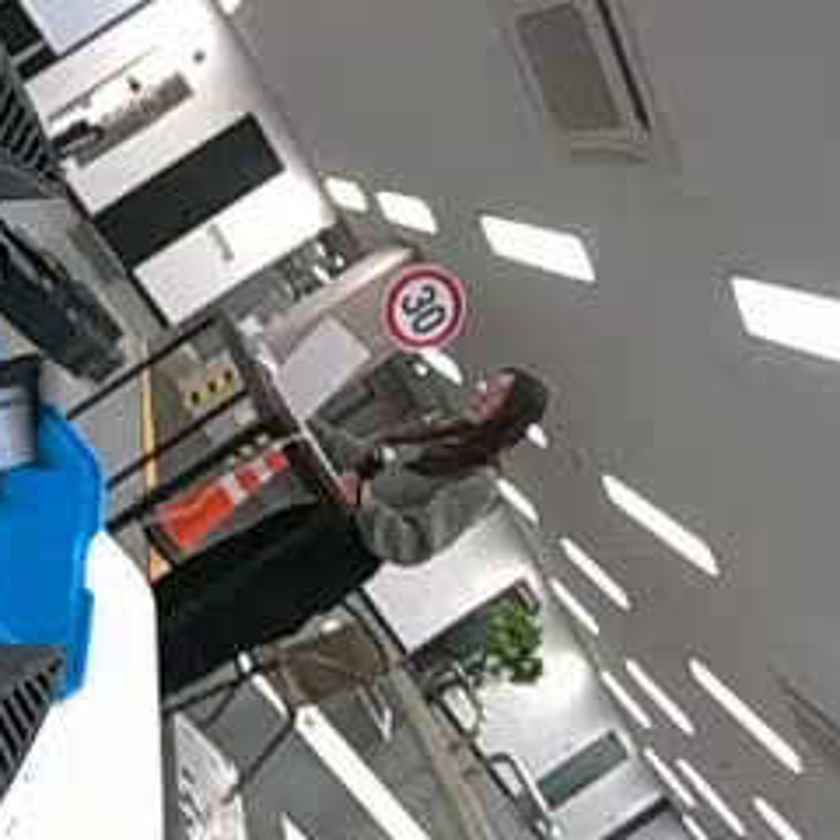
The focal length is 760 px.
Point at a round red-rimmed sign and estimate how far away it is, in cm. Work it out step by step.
Pixel: (421, 302)
Edges: (427, 264), (427, 348)
Apparent size = 348 - 264 = 84 px
Physical size: about 43.6 cm
Depth = focal length * physical size / apparent size = 760 * 43.6 / 84 = 394.5 cm
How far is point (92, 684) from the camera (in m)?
0.582
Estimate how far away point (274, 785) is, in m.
3.137
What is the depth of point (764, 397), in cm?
334.1
